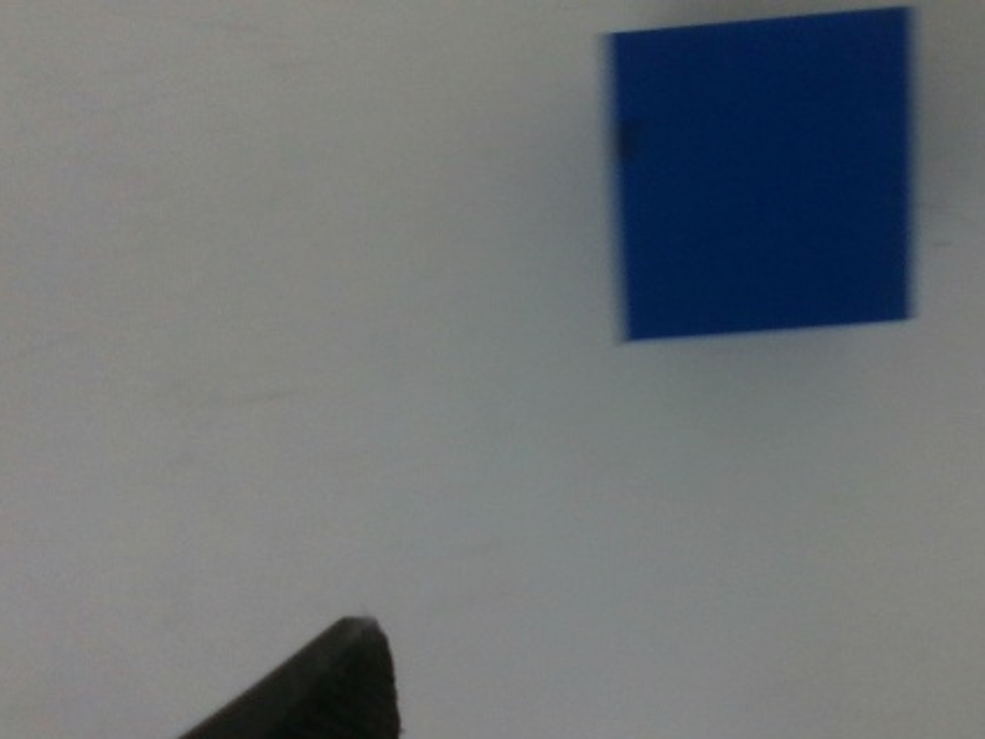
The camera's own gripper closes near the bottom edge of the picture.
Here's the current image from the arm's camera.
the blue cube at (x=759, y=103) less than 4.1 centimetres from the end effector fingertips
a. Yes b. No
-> b
